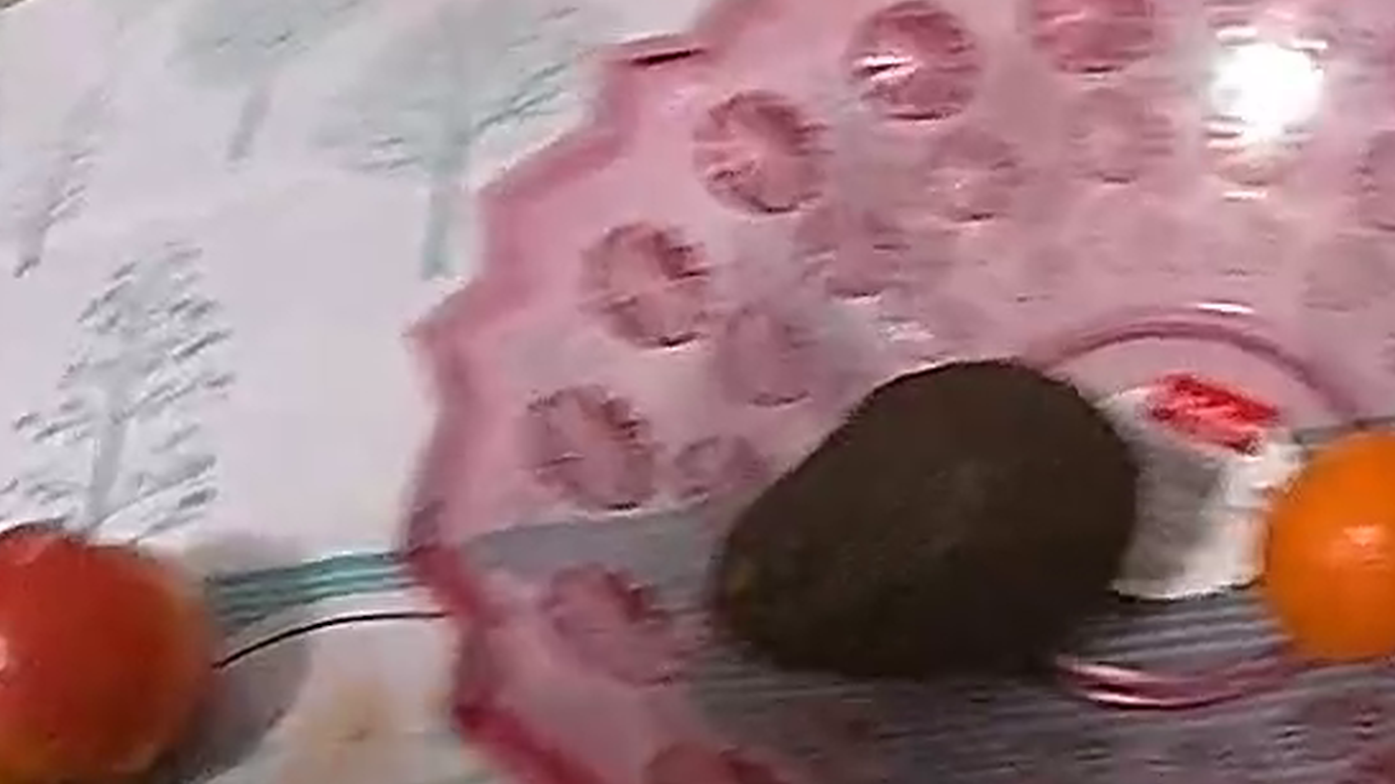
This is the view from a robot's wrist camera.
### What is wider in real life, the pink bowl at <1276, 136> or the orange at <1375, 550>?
the pink bowl

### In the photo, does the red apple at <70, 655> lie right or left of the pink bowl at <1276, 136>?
left

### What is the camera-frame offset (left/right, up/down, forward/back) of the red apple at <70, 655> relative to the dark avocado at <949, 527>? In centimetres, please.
left 18.6 centimeters, down 2.7 centimeters, forward 2.0 centimeters

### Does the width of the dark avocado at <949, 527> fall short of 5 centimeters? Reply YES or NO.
NO

